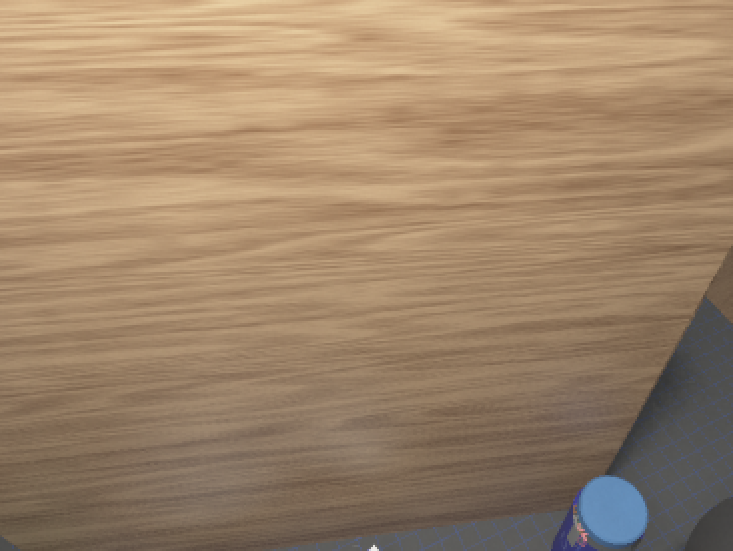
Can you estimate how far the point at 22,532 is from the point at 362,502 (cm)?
27.2 centimeters
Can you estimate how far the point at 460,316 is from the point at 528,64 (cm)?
17.1 centimeters
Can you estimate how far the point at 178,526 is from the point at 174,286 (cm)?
33.2 centimeters
